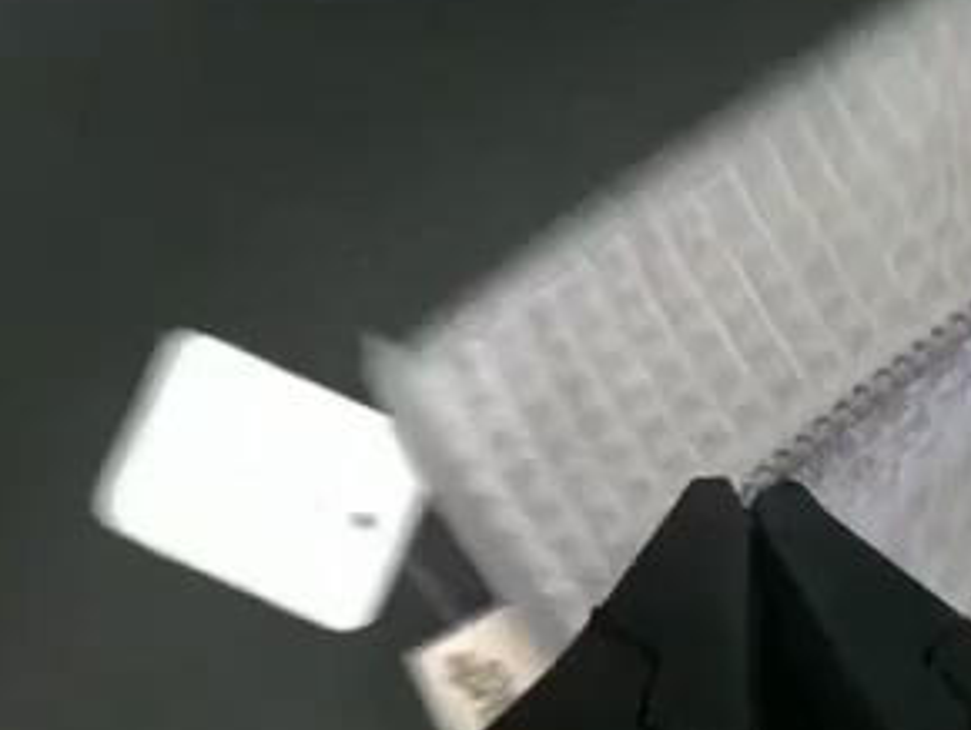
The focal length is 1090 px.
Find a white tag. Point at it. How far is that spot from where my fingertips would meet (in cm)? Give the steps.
Where the fingertips would meet: at (746, 538), depth ≈ 11.0 cm
White tag: at (259, 483), depth ≈ 17.8 cm
Forward = object depth − fingertip depth = 17.8 − 11.0 = 6.8 cm
Right of the fingertips ≈ -7.4 cm
Down from the fingertips ≈ 0.3 cm
Straight-line distance = √(forward² + right² + down²) = √(6.8² + (-7.4)² + 0.3²) = 10.1 cm
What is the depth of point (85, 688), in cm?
17.8
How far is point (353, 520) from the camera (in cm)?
17.6
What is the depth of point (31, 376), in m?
0.183
